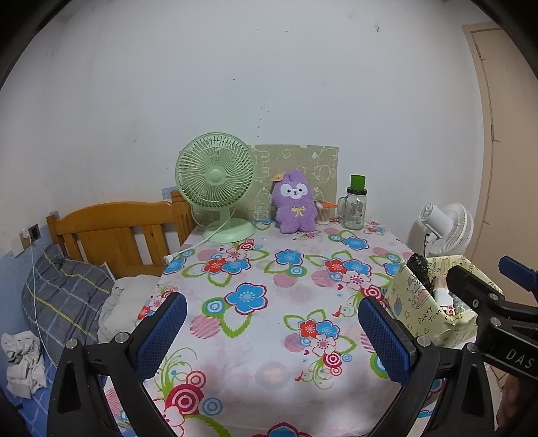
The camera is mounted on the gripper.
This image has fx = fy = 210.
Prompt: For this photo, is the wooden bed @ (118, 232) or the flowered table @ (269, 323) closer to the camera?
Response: The flowered table is closer.

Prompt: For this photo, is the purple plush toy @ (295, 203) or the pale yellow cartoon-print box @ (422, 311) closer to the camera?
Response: The pale yellow cartoon-print box is closer.

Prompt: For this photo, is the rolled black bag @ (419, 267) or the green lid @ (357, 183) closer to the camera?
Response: The rolled black bag is closer.

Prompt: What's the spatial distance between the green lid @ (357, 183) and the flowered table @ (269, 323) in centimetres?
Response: Best guess: 52.7 cm.

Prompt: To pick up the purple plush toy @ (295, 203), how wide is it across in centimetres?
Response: That'd be about 12.7 cm.

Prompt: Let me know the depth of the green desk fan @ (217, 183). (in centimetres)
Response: It's 50.5 cm away.

